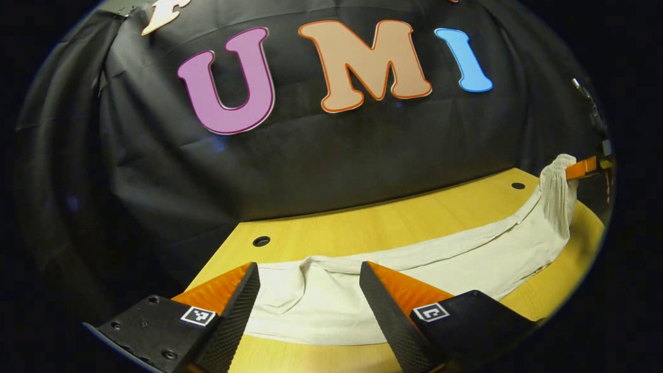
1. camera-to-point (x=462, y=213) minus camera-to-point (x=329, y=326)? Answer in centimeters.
Roughly 21.3 cm farther from the camera.
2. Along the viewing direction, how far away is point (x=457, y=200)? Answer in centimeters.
Looks like 51.5 cm.
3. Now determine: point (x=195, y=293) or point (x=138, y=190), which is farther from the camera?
Point (x=138, y=190) lies farther out.
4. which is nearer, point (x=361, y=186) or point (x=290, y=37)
Point (x=290, y=37), it seems.
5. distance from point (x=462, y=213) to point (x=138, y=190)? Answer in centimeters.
About 100.9 cm apart.
